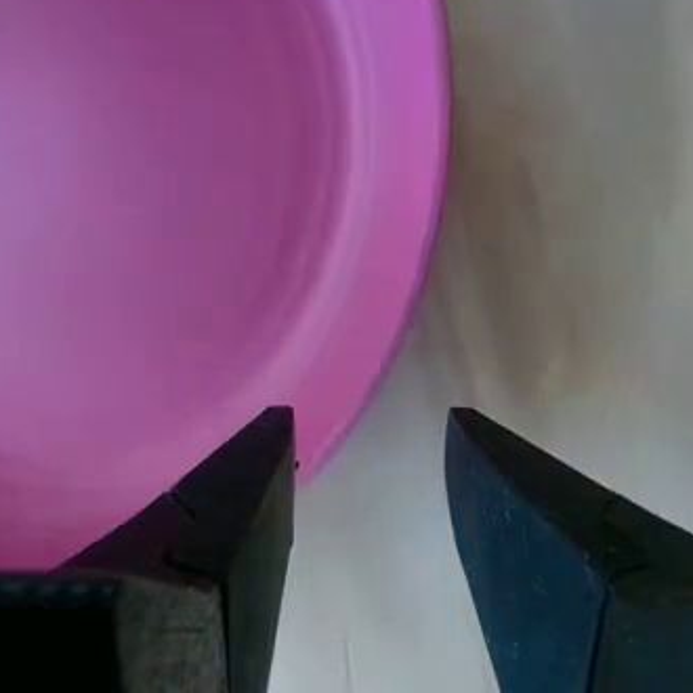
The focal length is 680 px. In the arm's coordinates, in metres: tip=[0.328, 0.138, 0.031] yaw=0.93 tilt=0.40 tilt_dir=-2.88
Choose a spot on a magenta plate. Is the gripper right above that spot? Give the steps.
Magenta plate: at (43, 234)
Spot straight below the gripper: (423, 390)
Offset right in the picture ≈ -0.090 m
Offset up in the picture ≈ 0.035 m
Picture right, in the arm's axes = (cos(yaw), sin(yaw)) = (cos(0.93), sin(0.93)) = (0.598, 0.802)
Picture up, in the arm's axes = (-sin(yaw), cos(yaw)) = (-0.802, 0.598)
Move = offset right × picture right + offset up × picture up = -0.090 × (0.598, 0.802) + 0.035 × (-0.802, 0.598) = (-0.082, -0.051) m
New position = tip + move = (0.328, 0.138) + (-0.082, -0.051) = (0.246, 0.087) m
Length of the move = √((-0.082)² + (-0.051)²) = 0.097 m
Lined up (within 0.02 m)? 0.097 ≥ 0.02, so no
